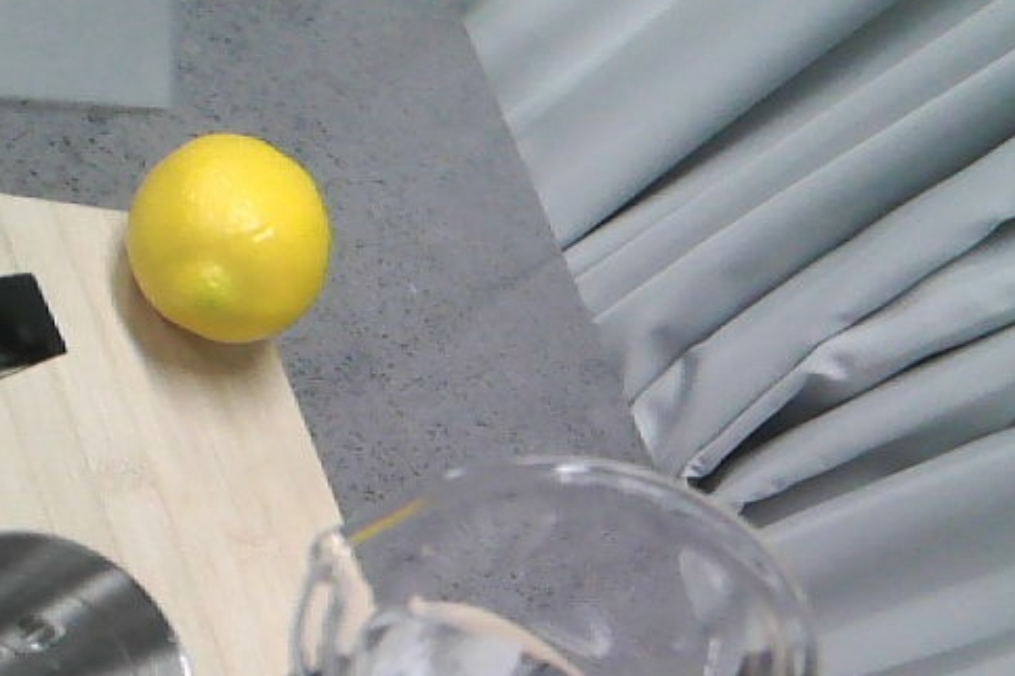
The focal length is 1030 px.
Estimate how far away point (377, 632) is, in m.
0.11
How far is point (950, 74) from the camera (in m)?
0.58
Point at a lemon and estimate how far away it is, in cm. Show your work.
Pixel: (225, 227)
Endpoints: (229, 135), (229, 341)
Apparent size = 341 − 135 = 206 px
Real size ≈ 6.9 cm
Distance from the camera = focal length × real size ÷ apparent size = 1030 × 6.9 ÷ 206 = 34.5 cm
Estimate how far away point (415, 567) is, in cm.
11.1
